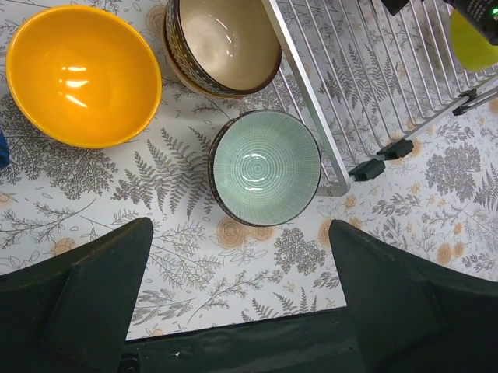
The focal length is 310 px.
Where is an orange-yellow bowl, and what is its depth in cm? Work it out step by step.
Pixel: (83, 74)
Edge pixels: (53, 137), (113, 16)
Size in the image = √((113 - 53)² + (137 - 16)²) = 135 px
Physical size ≈ 10.9 cm
Depth = focal length × physical size / size in the image = 310 × 10.9 / 135 = 25.0 cm
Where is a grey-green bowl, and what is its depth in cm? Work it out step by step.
Pixel: (265, 171)
Edge pixels: (264, 110), (264, 225)
Size in the image = 225 - 110 = 115 px
Physical size ≈ 11.1 cm
Depth = focal length × physical size / size in the image = 310 × 11.1 / 115 = 29.9 cm
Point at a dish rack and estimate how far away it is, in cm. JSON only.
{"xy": [379, 77], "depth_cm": 44.5}
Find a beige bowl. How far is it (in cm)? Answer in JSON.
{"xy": [223, 44], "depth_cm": 30.3}
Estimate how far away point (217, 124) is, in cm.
34.6
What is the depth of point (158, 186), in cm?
32.3
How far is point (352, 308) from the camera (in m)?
0.119
